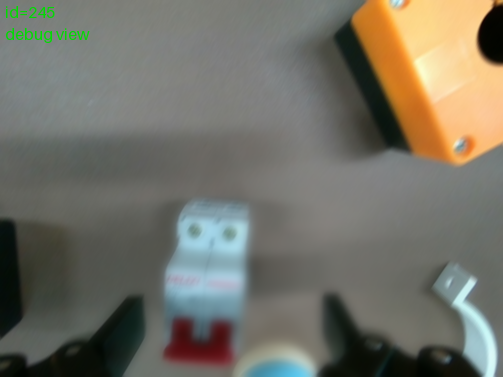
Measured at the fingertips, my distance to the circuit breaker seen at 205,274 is 36 mm.
